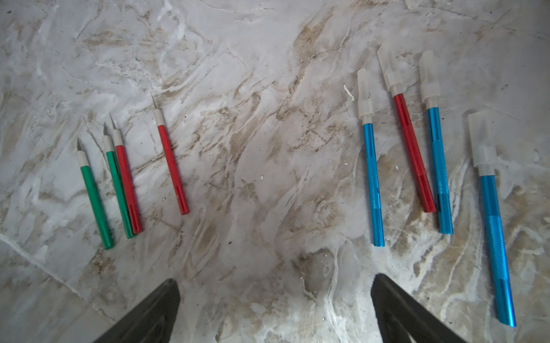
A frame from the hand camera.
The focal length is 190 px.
In a NumPy image array indexed as img[row, col] with row 0 at the top, is the row index of the green knife located at (83, 160) larger than that of the frosted cap located at (428, 75)?
yes
Which horizontal direction in the camera image points from the frosted cap located at (428, 75) toward the green knife located at (83, 160): right or left?
left
Which way, left or right in the camera's view, would the green knife located at (83, 160) move if kicked on the side turned away from the frosted cap located at (428, 75)?
right
Which of the green knife located at (83, 160) or the frosted cap located at (428, 75) has the larger y coordinate if y increases upward in the image?
the frosted cap
